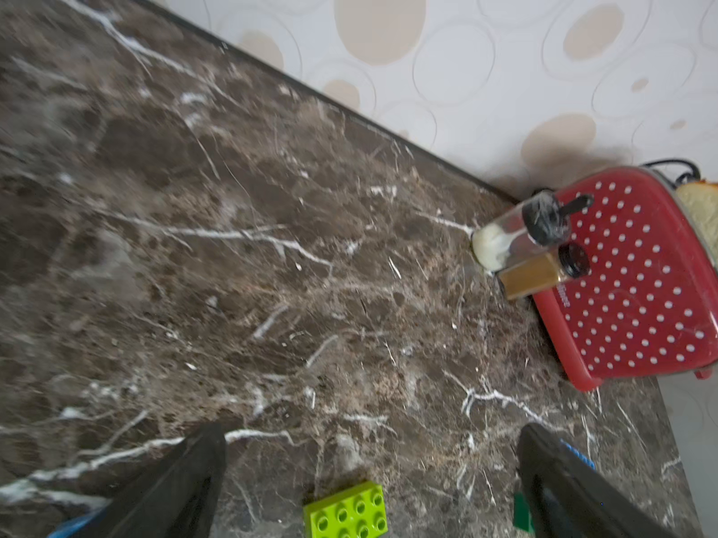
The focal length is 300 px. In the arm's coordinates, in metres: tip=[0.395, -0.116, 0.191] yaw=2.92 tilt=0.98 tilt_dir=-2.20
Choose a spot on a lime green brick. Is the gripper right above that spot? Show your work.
Lime green brick: pixel (349, 514)
Going straight down, the gripper lands at: (252, 418)
Error right in the image ≈ 0.077 m
Error up in the image ≈ -0.066 m
Image right, in the arm's axes = (cos(yaw), sin(yaw)) = (cos(2.92), sin(2.92)) = (-0.976, 0.220)
Image up, in the arm's axes = (-sin(yaw), cos(yaw)) = (-0.220, -0.976)
Move = error right * image right + error up * image up = 0.077 * (-0.976, 0.220) + (-0.066) * (-0.220, -0.976) = (-0.061, 0.081) m
New position = tip + move = (0.395, -0.116) + (-0.061, 0.081) = (0.334, -0.035) m
Length of the move = sqrt((-0.061)^2 + 0.081^2) = 0.101 m
Lined up (within 0.02 m)? 0.101 >= 0.02, so no
